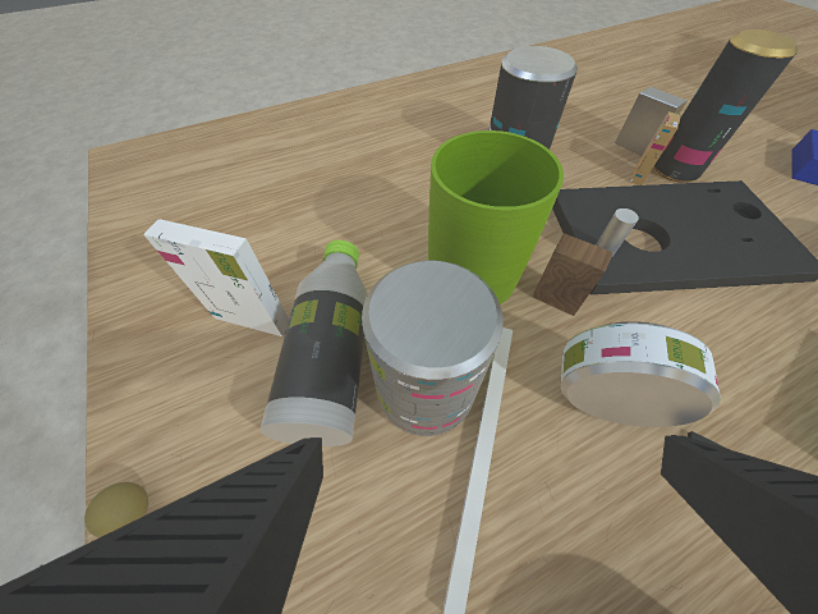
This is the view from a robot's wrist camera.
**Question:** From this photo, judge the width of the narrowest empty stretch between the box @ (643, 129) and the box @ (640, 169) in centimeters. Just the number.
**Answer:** 3.0

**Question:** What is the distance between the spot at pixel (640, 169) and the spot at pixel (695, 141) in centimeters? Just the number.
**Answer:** 5.3

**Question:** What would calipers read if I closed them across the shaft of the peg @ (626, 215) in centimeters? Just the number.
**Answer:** 1.9

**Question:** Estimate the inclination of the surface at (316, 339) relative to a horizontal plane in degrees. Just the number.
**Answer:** 4

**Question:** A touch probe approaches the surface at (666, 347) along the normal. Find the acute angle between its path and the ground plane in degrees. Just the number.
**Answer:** 87

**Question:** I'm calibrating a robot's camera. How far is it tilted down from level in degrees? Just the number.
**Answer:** 56

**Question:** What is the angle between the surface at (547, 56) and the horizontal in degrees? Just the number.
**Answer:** 0

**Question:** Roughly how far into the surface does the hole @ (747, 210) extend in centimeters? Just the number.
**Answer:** 1.1

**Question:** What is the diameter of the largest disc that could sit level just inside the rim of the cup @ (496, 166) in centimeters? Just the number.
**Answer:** 8.4

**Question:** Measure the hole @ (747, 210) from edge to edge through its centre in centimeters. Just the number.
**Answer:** 2.6

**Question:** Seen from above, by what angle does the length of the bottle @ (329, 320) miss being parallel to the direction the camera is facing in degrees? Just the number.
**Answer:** 2

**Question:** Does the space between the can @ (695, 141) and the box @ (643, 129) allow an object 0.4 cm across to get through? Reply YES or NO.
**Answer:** YES.

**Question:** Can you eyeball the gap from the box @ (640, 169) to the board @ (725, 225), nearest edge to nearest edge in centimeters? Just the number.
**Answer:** 1.7

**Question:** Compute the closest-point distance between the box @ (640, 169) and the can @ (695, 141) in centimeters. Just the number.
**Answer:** 1.0

